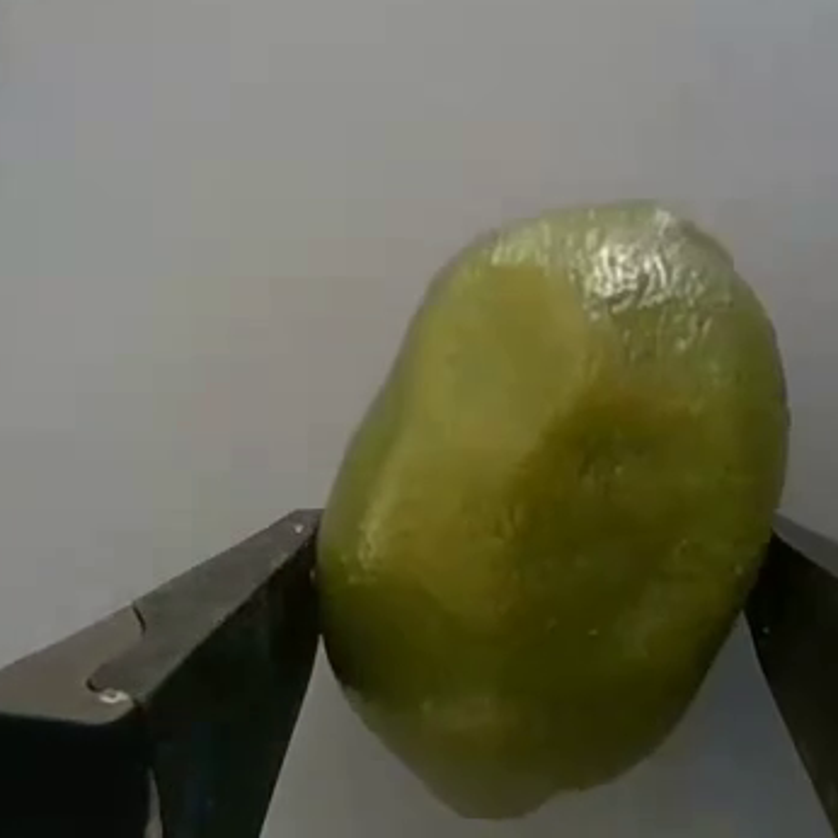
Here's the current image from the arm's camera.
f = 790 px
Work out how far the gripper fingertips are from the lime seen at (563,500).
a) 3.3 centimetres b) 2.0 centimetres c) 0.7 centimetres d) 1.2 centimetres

a)

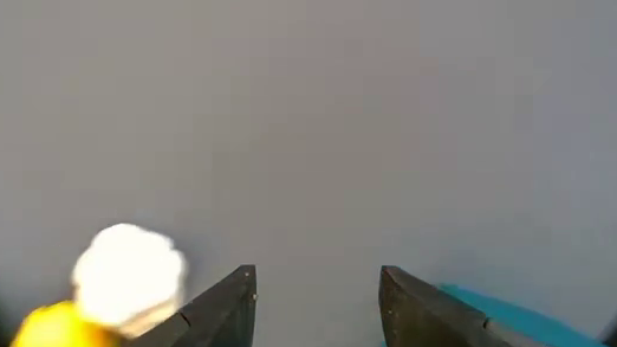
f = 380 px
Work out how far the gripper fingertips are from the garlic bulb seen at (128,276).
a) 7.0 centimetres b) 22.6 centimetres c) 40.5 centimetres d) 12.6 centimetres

d)

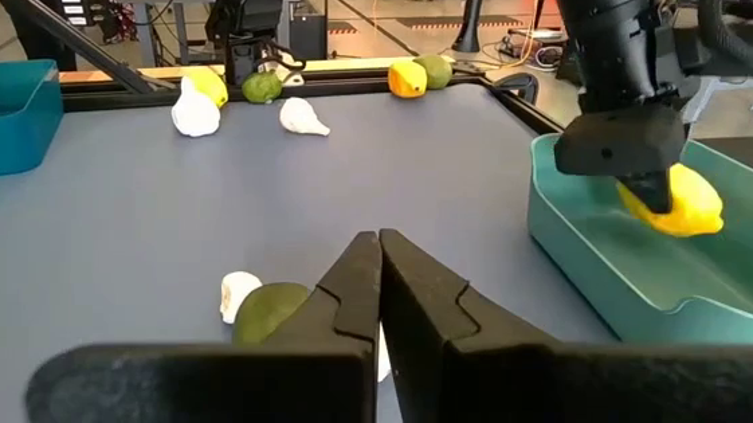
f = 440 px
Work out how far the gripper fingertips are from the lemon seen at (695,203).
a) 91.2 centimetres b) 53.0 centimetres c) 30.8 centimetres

c)

